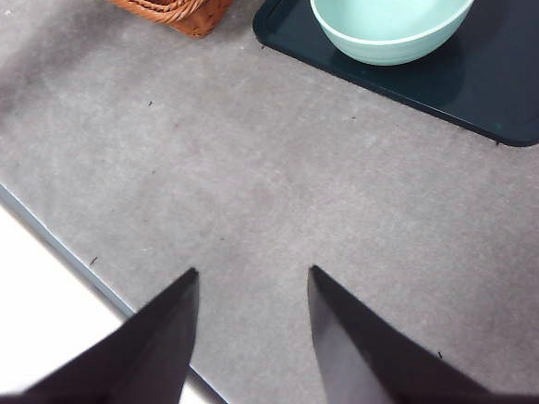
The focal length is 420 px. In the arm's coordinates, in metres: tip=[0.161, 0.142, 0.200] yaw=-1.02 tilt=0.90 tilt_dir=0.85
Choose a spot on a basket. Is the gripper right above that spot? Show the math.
Basket: at (193, 6)
Spot straight below the gripper: (344, 346)
Error right in the picture ≈ -0.093 m
Error up in the picture ≈ 0.267 m
Picture right, in the arm's axes = (cos(yaw), sin(yaw)) = (cos(-1.02), sin(-1.02)) = (0.523, -0.852)
Picture up, in the arm's axes = (-sin(yaw), cos(yaw)) = (0.852, 0.523)
Move = error right × picture right + error up × picture up = -0.093 × (0.523, -0.852) + 0.267 × (0.852, 0.523) = (0.179, 0.219) m
Goal = tip + move = (0.161, 0.142) + (0.179, 0.219) = (0.340, 0.361) m
Distance to move = √(0.179² + 0.219²) = 0.283 m
Lined up (within 0.02 m)? 0.283 ≥ 0.02, so no
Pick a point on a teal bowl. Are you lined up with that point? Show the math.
Teal bowl: at (386, 11)
Spot straight below the gripper: (344, 346)
Error right in the picture ≈ 0.063 m
Error up in the picture ≈ 0.269 m
Picture right, in the arm's axes = (cos(yaw), sin(yaw)) = (cos(-1.02), sin(-1.02)) = (0.523, -0.852)
Picture up, in the arm's axes = (-sin(yaw), cos(yaw)) = (0.852, 0.523)
Move = error right × picture right + error up × picture up = 0.063 × (0.523, -0.852) + 0.269 × (0.852, 0.523) = (0.262, 0.087) m
Goal = tip + move = (0.161, 0.142) + (0.262, 0.087) = (0.423, 0.229) m
Distance to move = √(0.262² + 0.087²) = 0.276 m
Lined up (within 0.02 m)? 0.276 ≥ 0.02, so no
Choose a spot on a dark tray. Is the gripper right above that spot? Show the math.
Dark tray: at (479, 82)
Spot straight below the gripper: (344, 346)
Error right in the picture ≈ 0.118 m
Error up in the picture ≈ 0.181 m
Picture right, in the arm's axes = (cos(yaw), sin(yaw)) = (cos(-1.02), sin(-1.02)) = (0.523, -0.852)
Picture up, in the arm's axes = (-sin(yaw), cos(yaw)) = (0.852, 0.523)
Move = error right × picture right + error up × picture up = 0.118 × (0.523, -0.852) + 0.181 × (0.852, 0.523) = (0.216, -0.006) m
Goal = tip + move = (0.161, 0.142) + (0.216, -0.006) = (0.377, 0.136) m
Distance to move = √(0.216² + (-0.006)²) = 0.216 m
Lined up (within 0.02 m)? 0.216 ≥ 0.02, so no
